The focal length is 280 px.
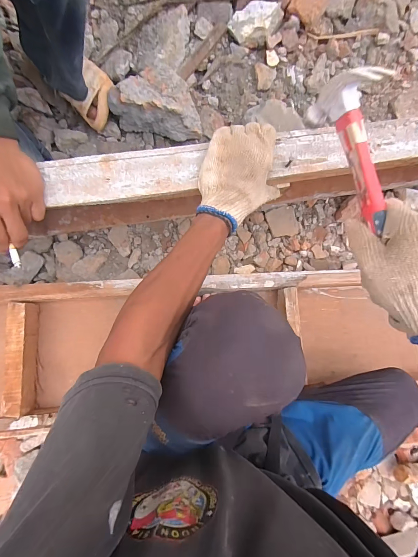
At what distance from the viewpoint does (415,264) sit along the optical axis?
0.254m

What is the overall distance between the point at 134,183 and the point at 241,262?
0.427 metres

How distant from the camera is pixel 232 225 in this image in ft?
1.261

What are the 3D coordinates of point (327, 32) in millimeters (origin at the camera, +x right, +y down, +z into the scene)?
(329, -682, 787)

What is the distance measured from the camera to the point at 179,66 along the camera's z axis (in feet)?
2.488

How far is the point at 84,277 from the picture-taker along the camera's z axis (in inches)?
27.45

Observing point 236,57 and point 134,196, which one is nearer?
point 134,196

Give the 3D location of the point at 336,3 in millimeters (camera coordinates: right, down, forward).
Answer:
(335, -725, 751)

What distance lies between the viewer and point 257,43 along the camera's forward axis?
0.758 m

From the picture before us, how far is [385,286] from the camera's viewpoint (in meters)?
0.268

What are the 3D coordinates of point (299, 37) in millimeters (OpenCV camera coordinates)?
(245, -652, 769)

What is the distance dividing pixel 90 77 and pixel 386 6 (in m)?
0.786

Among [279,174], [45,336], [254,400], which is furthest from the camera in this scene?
[45,336]

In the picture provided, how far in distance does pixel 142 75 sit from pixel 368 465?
3.079 feet

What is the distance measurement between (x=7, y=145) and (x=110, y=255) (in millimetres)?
378

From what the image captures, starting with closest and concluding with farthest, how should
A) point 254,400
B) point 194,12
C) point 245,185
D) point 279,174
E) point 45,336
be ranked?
point 254,400, point 245,185, point 279,174, point 45,336, point 194,12

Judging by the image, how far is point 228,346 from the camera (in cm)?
23.4

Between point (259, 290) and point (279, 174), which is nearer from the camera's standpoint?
point (279, 174)

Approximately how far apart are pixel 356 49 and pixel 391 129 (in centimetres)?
54.9

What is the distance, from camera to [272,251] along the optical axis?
782 millimetres

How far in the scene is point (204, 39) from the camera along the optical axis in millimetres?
751

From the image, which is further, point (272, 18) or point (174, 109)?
point (272, 18)

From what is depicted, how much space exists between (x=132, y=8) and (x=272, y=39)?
36.4cm
